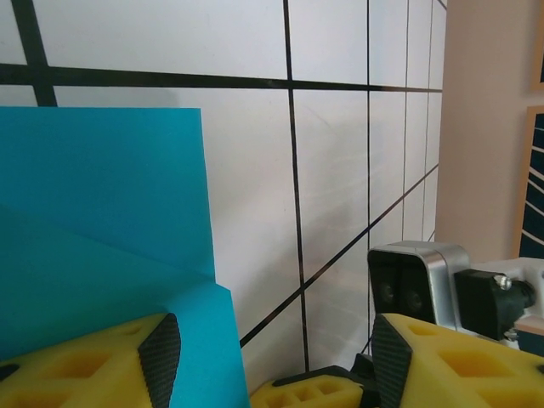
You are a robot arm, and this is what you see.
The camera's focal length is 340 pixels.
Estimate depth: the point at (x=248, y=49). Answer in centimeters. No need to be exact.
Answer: Approximately 12 cm.
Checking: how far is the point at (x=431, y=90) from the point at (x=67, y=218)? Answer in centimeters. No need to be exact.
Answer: Approximately 42 cm.
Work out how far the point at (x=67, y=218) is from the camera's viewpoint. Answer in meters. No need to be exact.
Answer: Approximately 0.07 m.
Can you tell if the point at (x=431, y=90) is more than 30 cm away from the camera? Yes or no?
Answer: Yes.
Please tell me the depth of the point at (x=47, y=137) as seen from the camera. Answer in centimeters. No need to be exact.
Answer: Approximately 7 cm.
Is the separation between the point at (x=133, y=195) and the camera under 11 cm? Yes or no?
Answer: Yes.
